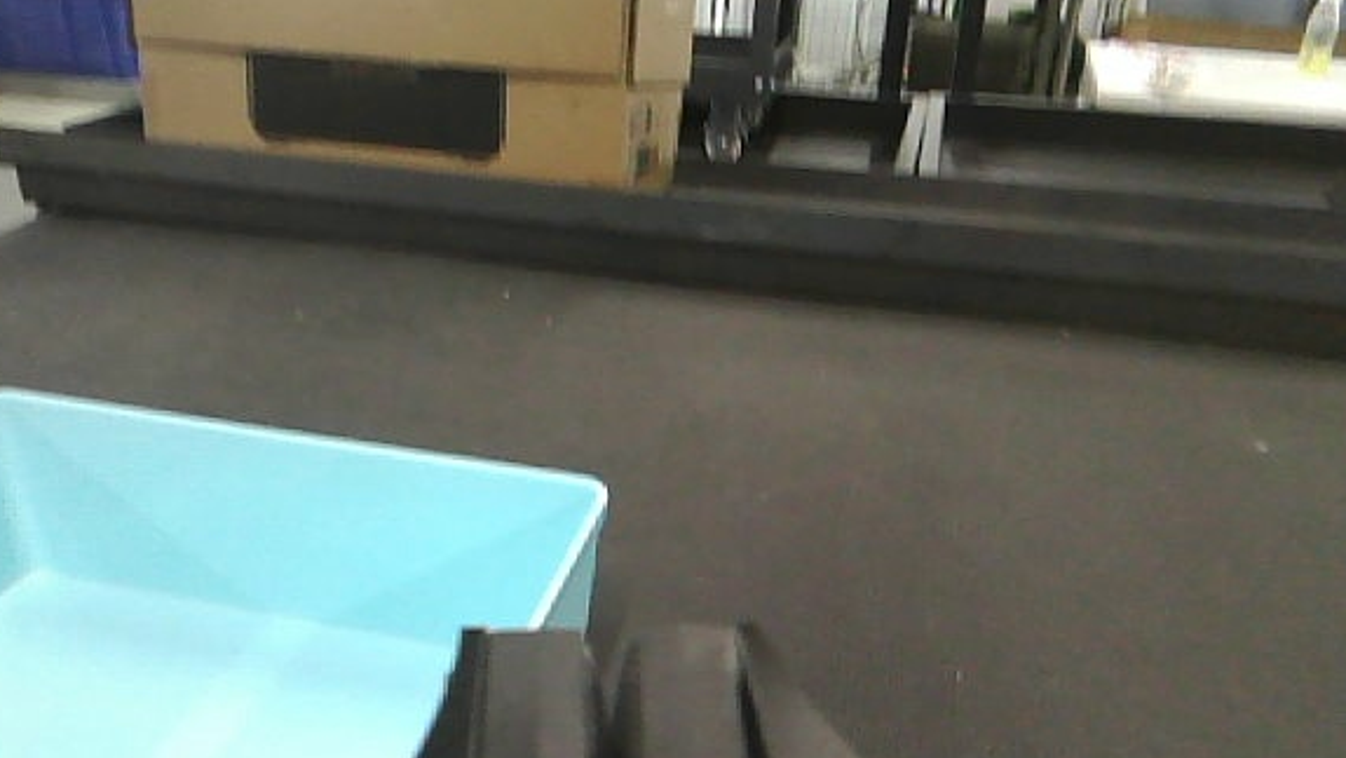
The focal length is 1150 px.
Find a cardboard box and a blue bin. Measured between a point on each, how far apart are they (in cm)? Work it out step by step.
Cardboard box: pixel (505, 41), depth ≈ 100.1 cm
Blue bin: pixel (158, 639), depth ≈ 56.4 cm
Gap in the image plane ≈ 44.2 cm
Depth gap = 100.1 - 56.4 = 43.7 cm
Distance = √(gap in the image plane² + depth gap²) = √(44.2² + 43.7²) = 62.2 cm
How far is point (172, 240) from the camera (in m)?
1.10
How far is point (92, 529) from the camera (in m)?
0.59
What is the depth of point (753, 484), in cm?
71.3
